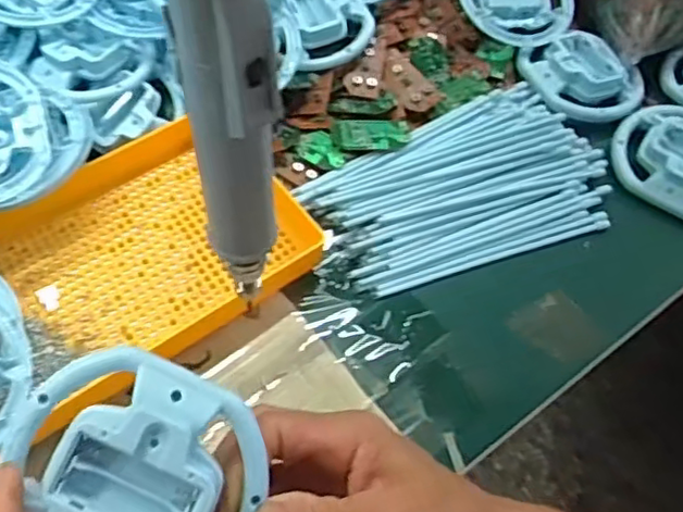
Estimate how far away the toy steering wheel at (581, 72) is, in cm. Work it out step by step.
Endpoints: (541, 45), (628, 116)
True size ≈ 9.3 cm
Apparent size = √((628 - 541)² + (116 - 45)²) = 112 px
Focal length ≈ 670 px
Depth = focal length · true size / apparent size = 670 · 9.3 / 112 = 55.6 cm
